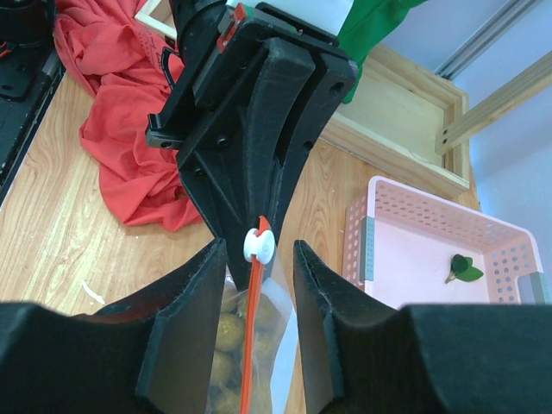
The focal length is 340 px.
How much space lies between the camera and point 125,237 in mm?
382

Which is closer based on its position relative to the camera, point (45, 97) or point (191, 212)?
point (191, 212)

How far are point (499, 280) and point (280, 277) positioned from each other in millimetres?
496

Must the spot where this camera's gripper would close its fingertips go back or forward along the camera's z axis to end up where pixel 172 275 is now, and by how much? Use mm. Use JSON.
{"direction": "back", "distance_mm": 48}

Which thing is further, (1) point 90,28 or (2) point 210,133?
(1) point 90,28

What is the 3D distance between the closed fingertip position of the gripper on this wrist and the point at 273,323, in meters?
0.05

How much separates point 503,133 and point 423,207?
297 mm

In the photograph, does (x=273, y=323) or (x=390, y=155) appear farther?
(x=390, y=155)

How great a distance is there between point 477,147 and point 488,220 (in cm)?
25.5

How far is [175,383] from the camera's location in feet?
0.23

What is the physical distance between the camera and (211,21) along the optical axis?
168 millimetres

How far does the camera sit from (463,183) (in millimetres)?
549

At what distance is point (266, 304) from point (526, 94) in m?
0.53

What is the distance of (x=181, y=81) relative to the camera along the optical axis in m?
0.16

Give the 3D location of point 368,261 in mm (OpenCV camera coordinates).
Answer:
(109, 65, 385)

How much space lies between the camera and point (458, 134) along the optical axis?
1.930 feet

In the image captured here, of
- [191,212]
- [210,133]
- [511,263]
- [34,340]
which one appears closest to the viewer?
[34,340]

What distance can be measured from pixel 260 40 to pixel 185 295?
100 millimetres

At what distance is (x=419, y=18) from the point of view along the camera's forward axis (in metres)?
0.70

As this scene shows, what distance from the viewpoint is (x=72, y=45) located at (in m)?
0.42

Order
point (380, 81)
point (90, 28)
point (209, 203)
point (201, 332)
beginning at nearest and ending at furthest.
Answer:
point (201, 332) < point (209, 203) < point (90, 28) < point (380, 81)

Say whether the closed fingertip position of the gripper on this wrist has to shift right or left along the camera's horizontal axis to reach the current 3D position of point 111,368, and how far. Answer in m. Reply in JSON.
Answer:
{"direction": "left", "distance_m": 0.018}

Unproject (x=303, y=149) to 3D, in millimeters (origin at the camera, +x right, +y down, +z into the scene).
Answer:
(15, -28, 170)

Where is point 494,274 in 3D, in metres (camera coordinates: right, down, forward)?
(0.358, 0.113, 0.538)

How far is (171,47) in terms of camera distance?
46.1 cm

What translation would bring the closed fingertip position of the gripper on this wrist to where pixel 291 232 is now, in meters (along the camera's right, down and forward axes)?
(0.031, 0.018, 0.312)

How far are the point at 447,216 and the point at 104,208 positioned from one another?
0.47 metres
